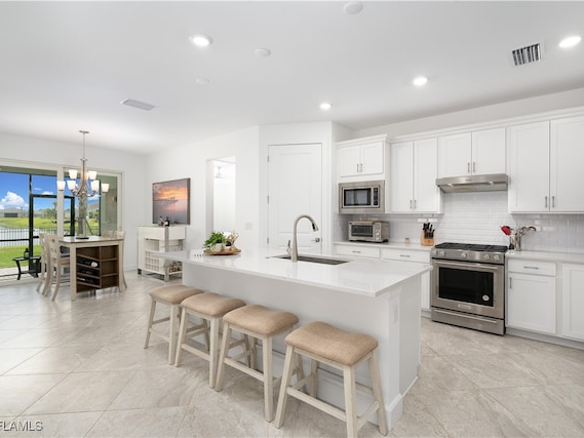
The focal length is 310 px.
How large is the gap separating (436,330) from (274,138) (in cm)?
343

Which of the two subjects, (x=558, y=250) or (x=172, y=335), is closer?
(x=172, y=335)

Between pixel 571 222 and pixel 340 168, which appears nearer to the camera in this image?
pixel 571 222

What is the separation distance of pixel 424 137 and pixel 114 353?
4260 mm

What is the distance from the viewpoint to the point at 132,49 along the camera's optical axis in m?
2.72

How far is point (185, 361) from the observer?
9.15 feet

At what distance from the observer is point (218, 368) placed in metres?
2.38

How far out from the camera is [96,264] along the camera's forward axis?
17.3 ft

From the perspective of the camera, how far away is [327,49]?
2.69 m

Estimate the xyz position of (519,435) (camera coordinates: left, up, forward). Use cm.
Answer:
(-134, -128, 182)

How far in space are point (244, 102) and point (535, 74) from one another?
313 cm

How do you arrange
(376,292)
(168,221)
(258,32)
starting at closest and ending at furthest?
1. (376,292)
2. (258,32)
3. (168,221)

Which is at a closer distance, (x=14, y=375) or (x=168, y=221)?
(x=14, y=375)

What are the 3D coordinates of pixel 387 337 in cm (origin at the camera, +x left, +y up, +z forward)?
(-57, -71, 185)

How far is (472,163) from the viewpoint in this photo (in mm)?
3720

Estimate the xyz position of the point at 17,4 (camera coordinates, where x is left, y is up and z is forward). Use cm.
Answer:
(185, 145, 217)

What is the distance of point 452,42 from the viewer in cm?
252

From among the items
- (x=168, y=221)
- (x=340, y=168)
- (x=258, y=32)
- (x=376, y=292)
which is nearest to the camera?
(x=376, y=292)

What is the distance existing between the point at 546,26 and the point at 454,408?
2.82 metres

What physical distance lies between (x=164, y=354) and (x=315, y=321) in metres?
1.66

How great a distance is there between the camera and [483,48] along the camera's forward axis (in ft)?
8.53

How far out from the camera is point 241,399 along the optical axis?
2.20 m

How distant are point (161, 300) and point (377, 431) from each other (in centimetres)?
203
